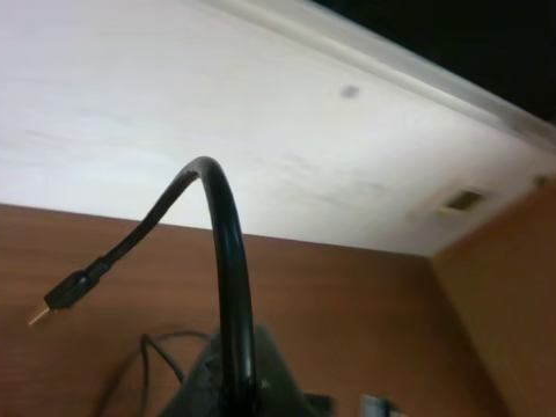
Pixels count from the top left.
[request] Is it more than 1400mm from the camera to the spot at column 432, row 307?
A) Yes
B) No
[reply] B)
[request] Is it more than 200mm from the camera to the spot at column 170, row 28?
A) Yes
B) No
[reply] A)
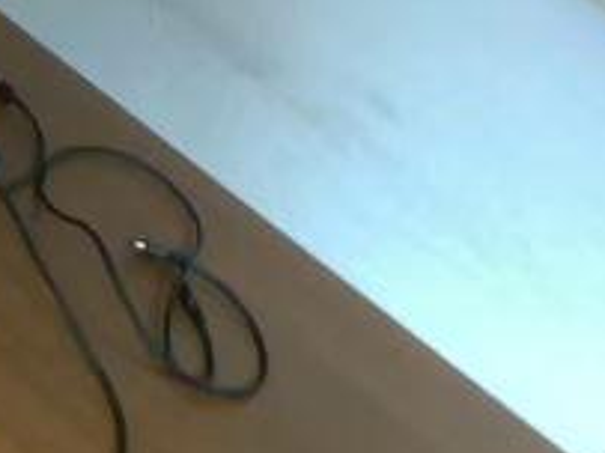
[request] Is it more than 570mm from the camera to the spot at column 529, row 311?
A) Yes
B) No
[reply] A)
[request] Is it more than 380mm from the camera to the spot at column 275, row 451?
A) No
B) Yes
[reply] B)
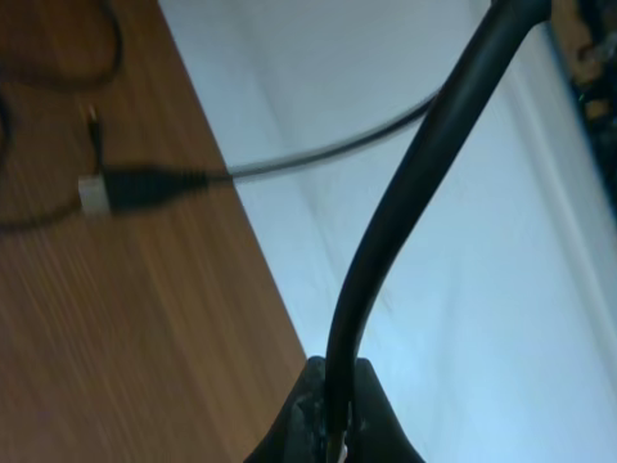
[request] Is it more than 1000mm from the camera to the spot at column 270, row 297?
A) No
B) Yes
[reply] A)
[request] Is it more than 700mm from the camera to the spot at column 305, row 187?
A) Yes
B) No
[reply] B)
